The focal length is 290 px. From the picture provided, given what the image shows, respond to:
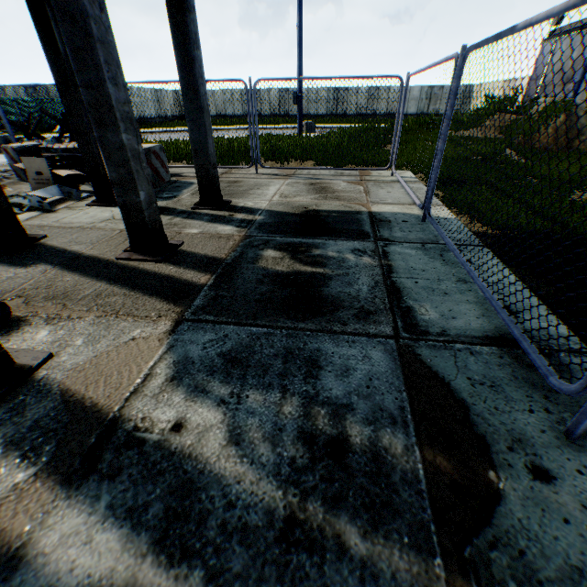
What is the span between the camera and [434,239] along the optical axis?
4.16 meters

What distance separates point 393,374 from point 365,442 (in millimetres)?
584

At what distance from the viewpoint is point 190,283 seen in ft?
10.5

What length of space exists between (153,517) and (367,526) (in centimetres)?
99

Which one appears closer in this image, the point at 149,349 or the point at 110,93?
the point at 149,349

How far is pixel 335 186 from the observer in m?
6.93

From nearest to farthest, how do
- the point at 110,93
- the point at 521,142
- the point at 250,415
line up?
1. the point at 250,415
2. the point at 110,93
3. the point at 521,142

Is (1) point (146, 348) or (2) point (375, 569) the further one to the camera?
(1) point (146, 348)

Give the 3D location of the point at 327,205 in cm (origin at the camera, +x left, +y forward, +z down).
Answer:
(-66, 561, -167)

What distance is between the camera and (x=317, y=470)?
1545 mm

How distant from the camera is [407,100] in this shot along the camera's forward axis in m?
35.3

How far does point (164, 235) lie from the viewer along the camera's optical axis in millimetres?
3863

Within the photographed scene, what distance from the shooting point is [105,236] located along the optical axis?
14.4 ft

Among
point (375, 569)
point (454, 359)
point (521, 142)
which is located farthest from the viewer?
point (521, 142)

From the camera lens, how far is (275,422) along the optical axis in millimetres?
1785

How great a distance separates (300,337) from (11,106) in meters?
35.6

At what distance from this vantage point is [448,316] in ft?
8.70

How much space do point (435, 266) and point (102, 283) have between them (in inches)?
149

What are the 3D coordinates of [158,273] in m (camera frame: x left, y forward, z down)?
(1.56, 3.39, -0.23)

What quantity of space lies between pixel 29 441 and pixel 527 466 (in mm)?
2770

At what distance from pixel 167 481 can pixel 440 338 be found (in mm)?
2144

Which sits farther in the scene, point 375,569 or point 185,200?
point 185,200

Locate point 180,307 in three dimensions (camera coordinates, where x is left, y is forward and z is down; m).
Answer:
(1.09, 2.81, 0.14)
